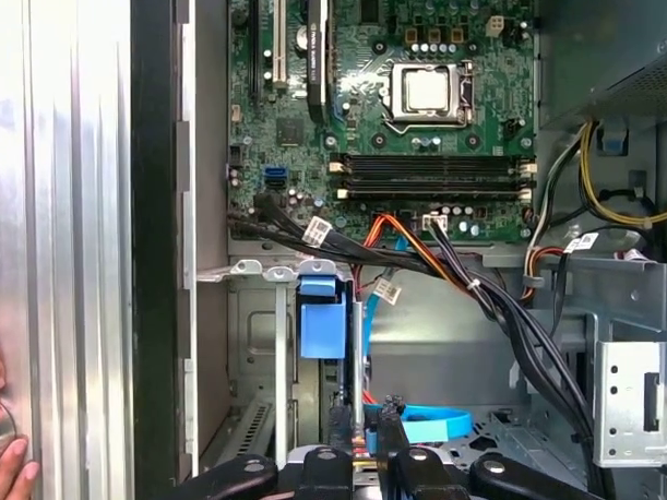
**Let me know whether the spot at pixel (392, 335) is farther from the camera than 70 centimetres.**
No.

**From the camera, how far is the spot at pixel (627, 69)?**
Approx. 24.5 centimetres.

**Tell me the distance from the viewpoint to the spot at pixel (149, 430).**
Approx. 19.1 centimetres.

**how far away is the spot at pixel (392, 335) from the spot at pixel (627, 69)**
Approx. 24.5 centimetres.

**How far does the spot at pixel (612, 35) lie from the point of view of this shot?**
Approx. 25.9 centimetres.

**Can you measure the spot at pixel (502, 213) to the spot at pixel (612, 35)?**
Approx. 13.8 centimetres.

